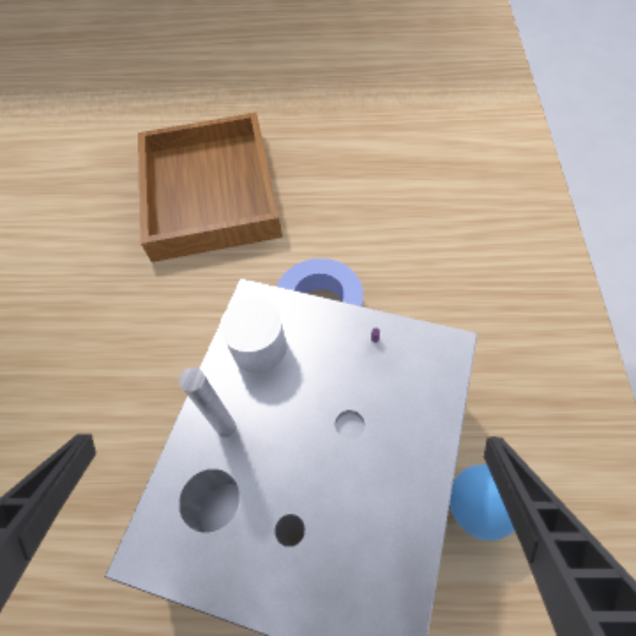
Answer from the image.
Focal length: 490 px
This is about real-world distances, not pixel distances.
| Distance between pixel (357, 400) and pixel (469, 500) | 3 inches |
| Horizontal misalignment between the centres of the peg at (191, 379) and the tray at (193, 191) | 8 inches |
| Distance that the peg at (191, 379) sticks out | 2 inches |
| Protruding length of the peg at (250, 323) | 1 inch |
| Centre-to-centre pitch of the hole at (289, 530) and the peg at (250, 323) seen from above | 3 inches |
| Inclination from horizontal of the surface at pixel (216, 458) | 0° |
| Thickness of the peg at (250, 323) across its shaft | 1 inch |
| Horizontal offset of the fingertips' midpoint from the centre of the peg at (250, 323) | 3 inches |
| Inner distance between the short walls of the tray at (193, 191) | 4 inches |
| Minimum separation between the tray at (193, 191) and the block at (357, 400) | 3 inches |
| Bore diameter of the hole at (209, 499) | 1 inch |
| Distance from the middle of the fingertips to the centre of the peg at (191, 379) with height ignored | 2 inches |
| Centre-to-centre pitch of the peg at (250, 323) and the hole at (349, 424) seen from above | 2 inches |
